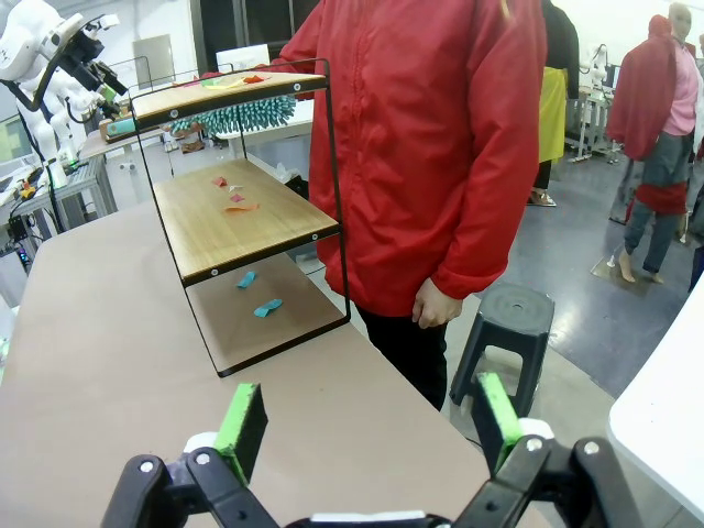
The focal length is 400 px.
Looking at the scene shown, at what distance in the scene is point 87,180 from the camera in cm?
186.4

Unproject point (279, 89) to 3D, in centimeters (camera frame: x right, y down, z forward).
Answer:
(-7.6, -18.9, 37.3)

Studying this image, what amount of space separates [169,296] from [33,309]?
354 millimetres

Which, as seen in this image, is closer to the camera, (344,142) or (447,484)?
(447,484)

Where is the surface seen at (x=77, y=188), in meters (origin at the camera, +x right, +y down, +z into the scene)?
(-1.571, -0.485, 1.835)

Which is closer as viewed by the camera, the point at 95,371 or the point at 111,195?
the point at 95,371

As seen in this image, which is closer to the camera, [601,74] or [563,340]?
[563,340]

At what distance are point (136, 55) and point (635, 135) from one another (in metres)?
6.323

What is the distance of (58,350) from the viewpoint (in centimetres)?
54.4

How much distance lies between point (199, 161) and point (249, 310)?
4284mm

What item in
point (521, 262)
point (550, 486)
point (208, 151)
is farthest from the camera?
point (208, 151)

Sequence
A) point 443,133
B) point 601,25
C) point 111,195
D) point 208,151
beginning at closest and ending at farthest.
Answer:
point 443,133 → point 111,195 → point 601,25 → point 208,151

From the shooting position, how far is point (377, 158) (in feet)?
1.819

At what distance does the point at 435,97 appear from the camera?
47.8cm

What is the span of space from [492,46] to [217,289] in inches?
22.92

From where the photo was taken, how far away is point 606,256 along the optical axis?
2058 mm

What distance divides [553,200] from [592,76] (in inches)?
81.37

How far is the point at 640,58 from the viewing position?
1.339 m

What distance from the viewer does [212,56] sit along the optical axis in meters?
5.965

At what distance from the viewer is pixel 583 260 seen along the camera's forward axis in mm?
2055

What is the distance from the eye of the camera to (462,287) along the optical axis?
578 millimetres

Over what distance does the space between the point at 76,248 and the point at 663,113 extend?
2381 millimetres

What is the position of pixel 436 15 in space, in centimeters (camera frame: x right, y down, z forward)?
(10.7, -33.4, 43.0)
